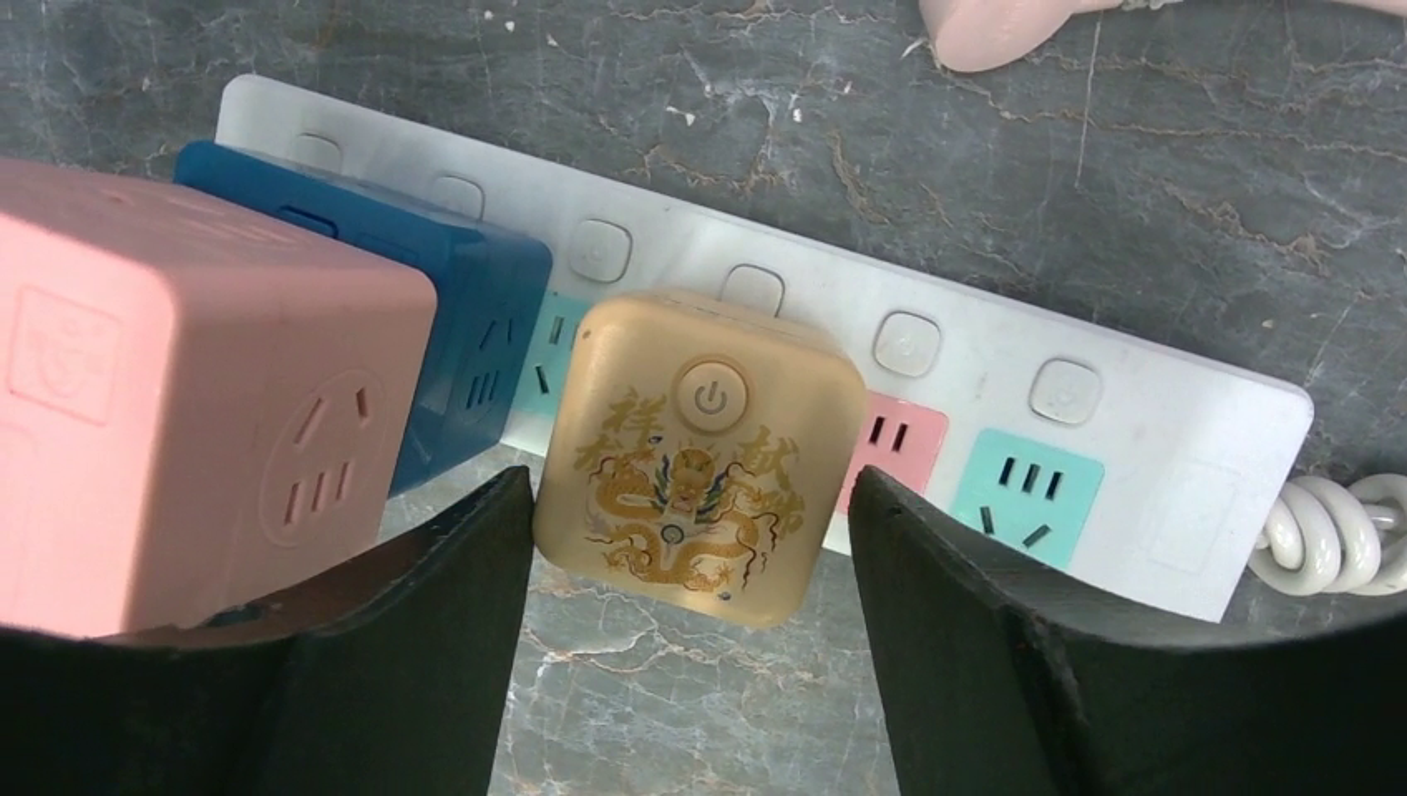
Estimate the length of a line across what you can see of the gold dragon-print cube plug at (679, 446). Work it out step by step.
Physical span ≈ 5.5 cm
Edges: (558, 409), (836, 495)
Apparent span = √((836 − 558)² + (495 − 409)²) = 291 px
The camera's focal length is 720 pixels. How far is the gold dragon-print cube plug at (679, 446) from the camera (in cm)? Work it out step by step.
Depth = focal length × physical span / apparent span = 720 × 5.5 / 291 = 13.6 cm
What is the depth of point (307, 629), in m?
0.07
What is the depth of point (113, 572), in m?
0.08
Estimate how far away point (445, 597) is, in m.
0.10
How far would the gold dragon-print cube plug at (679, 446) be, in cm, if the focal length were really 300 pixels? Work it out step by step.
Depth = focal length × physical span / apparent span = 300 × 5.5 / 291 = 5.7 cm
